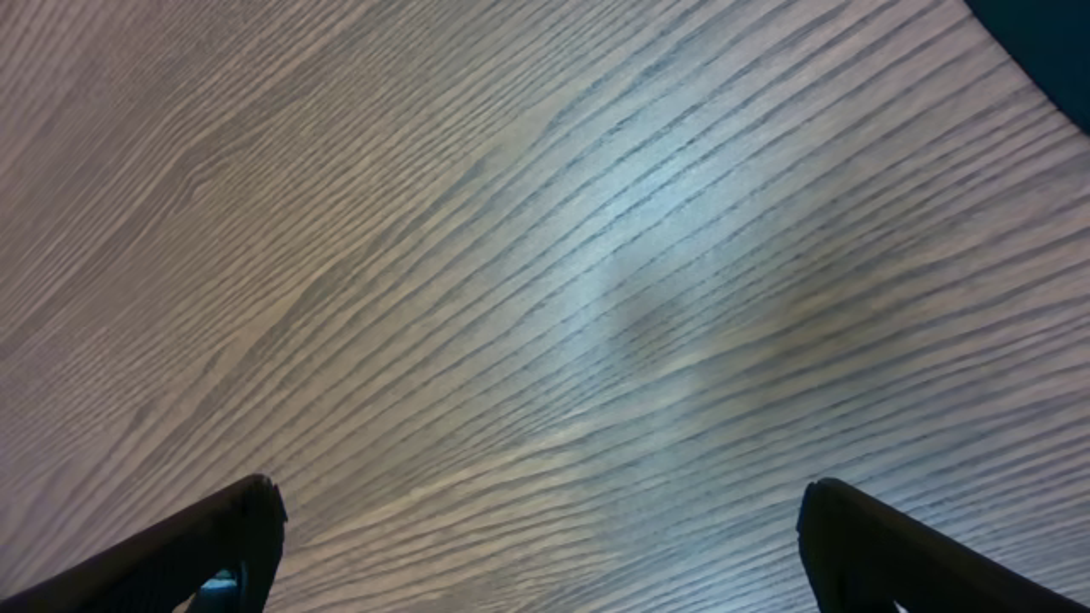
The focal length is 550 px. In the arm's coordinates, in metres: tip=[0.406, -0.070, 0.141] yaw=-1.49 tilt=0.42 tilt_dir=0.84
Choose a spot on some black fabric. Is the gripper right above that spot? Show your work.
Black fabric: at (1039, 28)
Going straight down, the gripper lands at: (643, 342)
Offset right in the image ≈ 0.126 m
Offset up in the image ≈ 0.114 m
Image right, in the arm's axes = (cos(yaw), sin(yaw)) = (cos(-1.49), sin(-1.49)) = (0.081, -0.997)
Image up, in the arm's axes = (-sin(yaw), cos(yaw)) = (0.997, 0.081)
Move = offset right · image right + offset up · image up = 0.126 · (0.081, -0.997) + 0.114 · (0.997, 0.081) = (0.124, -0.116) m
Goal = tip + move = (0.406, -0.070) + (0.124, -0.116) = (0.530, -0.186) m
Distance to move = √(0.124² + (-0.116)²) = 0.170 m
Lined up (within 0.02 m)? 0.170 ≥ 0.02, so no
